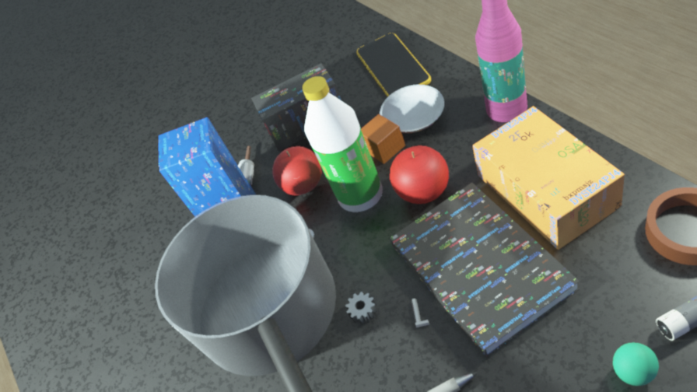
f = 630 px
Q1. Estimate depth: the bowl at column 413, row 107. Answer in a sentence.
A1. It's roughly 0.994 m from the lens.

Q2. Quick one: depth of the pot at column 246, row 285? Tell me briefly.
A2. Roughly 0.870 m from the viewpoint.

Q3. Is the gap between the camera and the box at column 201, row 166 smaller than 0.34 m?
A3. No.

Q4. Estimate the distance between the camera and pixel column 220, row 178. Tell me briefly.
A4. 0.838 m.

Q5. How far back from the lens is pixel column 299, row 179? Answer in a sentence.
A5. Pixel column 299, row 179 sits about 0.904 m away.

